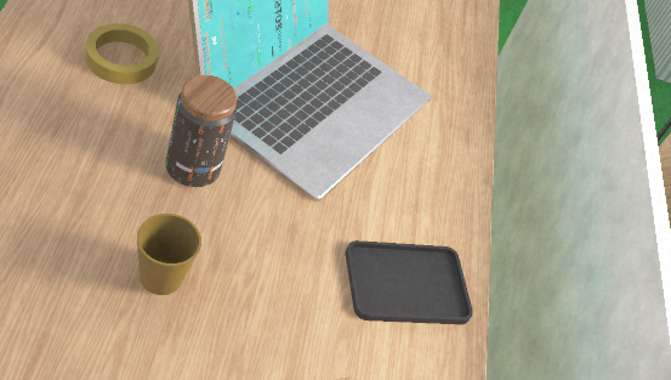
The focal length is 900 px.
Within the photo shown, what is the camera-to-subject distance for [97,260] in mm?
1066

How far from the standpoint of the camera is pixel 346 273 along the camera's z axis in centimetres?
115.3

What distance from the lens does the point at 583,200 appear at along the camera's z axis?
4.508 feet

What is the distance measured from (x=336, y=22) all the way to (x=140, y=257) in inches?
24.57

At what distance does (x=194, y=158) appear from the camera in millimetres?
1125

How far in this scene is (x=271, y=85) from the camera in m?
1.32

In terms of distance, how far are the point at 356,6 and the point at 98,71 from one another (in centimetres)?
48.0

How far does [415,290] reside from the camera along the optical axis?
1.16m

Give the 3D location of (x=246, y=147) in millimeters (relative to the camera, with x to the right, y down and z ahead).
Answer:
(-122, -59, 1235)

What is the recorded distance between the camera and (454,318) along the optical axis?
113.9 centimetres

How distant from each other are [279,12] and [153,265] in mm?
482

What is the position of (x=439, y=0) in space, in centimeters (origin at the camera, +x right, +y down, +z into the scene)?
(18.6, -33.8, 159.5)

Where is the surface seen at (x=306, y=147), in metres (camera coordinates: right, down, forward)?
(-0.041, -0.060, 1.260)

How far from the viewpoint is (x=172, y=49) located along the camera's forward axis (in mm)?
1333

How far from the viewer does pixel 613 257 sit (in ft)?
3.97
